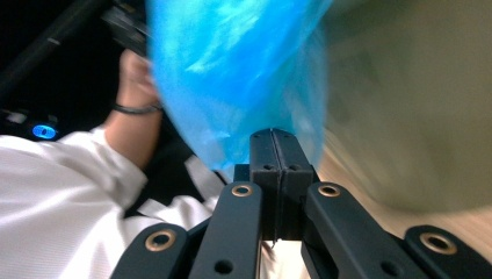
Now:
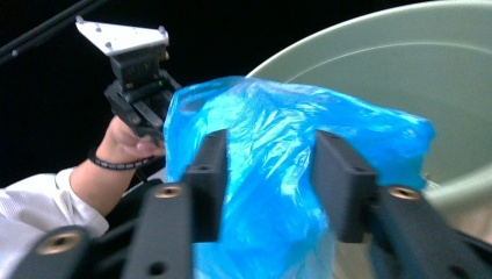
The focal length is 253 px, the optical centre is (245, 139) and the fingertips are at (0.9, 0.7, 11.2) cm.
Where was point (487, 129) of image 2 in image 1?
out of view
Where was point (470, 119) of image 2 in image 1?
out of view
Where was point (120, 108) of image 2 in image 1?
[124, 32]
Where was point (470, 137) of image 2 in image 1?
out of view
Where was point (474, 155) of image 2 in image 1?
out of view
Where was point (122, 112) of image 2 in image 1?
[127, 35]
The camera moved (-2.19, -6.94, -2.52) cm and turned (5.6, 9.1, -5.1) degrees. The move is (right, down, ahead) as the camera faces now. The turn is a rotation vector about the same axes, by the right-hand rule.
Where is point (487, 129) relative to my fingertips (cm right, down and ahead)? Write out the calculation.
In image 1: out of view, so can't triangulate
Estimated depth ≈ 18.4 cm
Right of the camera ≈ 17.8 cm
Down from the camera ≈ -0.7 cm
Offset = (right, down, depth) - fingertips = (17.8, -0.7, 18.4) - (0.9, 0.7, 11.2) = (16.9, -1.4, 7.2) cm
Is that point where the fingertips would close? no
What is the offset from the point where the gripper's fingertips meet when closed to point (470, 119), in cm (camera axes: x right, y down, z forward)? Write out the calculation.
In image 1: out of view, so can't triangulate
Estimated depth ≈ 19.6 cm
Right of the camera ≈ 17.6 cm
Down from the camera ≈ -1.6 cm
Offset = (right, down, depth) - fingertips = (17.6, -1.6, 19.6) - (0.9, 0.7, 11.2) = (16.7, -2.3, 8.4) cm
Is that point where the fingertips would close? no
